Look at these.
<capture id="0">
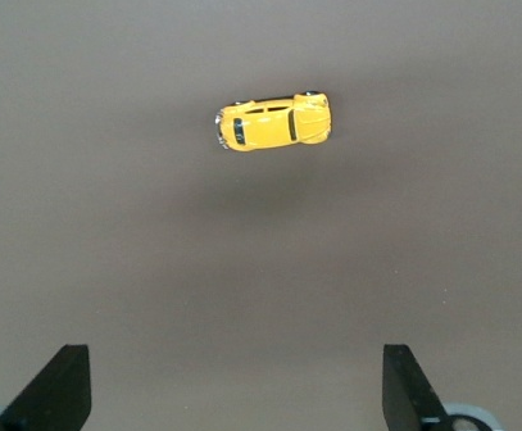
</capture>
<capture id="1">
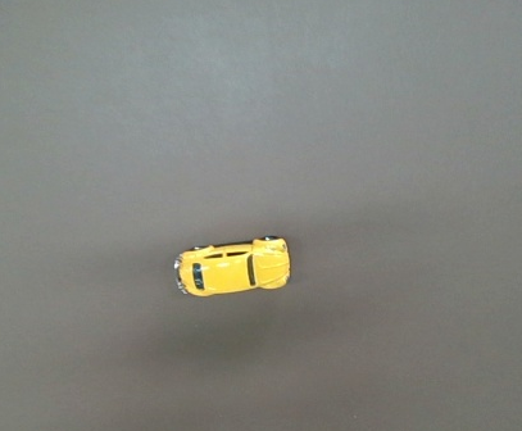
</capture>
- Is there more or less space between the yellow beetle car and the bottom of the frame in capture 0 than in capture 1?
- more
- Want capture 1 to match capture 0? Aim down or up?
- down
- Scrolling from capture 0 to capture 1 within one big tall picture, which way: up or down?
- up
